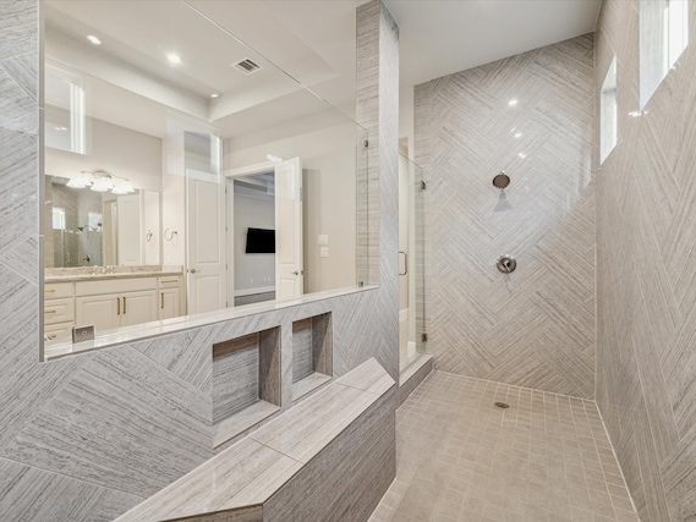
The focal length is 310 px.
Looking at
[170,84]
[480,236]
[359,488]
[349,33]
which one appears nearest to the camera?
[359,488]

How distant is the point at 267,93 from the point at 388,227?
1382 mm

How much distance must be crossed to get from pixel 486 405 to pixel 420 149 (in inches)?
102

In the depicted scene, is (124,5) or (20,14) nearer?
(20,14)

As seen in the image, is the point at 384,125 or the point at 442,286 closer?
the point at 384,125

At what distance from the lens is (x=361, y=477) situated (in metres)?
1.44

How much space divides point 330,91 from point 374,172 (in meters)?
1.80

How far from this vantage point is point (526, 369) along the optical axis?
2.89 meters

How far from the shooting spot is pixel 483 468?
1821 mm

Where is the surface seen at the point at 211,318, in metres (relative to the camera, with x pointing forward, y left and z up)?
(1.27, 0.56, -0.23)

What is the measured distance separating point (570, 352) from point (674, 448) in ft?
5.84

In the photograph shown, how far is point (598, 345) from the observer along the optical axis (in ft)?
8.25

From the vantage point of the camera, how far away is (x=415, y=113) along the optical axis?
135 inches

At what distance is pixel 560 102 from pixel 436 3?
1407mm

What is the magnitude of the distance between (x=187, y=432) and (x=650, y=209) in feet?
6.87

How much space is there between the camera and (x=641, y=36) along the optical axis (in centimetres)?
151

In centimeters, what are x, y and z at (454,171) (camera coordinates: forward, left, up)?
(320, -111, 93)

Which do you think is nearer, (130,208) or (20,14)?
(20,14)

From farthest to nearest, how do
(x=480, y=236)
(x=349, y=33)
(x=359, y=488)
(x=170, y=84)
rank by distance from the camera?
1. (x=480, y=236)
2. (x=349, y=33)
3. (x=170, y=84)
4. (x=359, y=488)

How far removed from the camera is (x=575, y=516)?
1501 millimetres

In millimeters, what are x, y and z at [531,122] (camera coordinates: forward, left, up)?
(2847, -1699, 1279)

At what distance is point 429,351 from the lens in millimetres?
3366

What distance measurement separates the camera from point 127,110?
1.64 meters
